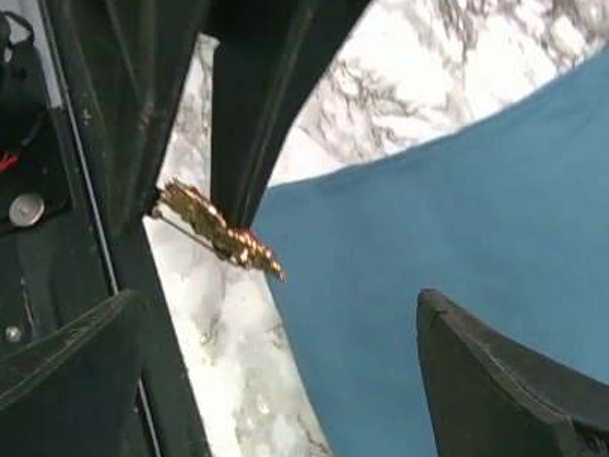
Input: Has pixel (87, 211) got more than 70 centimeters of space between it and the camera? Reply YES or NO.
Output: NO
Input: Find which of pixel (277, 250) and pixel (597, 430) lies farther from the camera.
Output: pixel (277, 250)
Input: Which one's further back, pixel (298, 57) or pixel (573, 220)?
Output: pixel (573, 220)
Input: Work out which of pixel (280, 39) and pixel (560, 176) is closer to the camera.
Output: pixel (280, 39)
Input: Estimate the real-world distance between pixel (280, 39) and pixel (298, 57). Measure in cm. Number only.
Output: 0.8
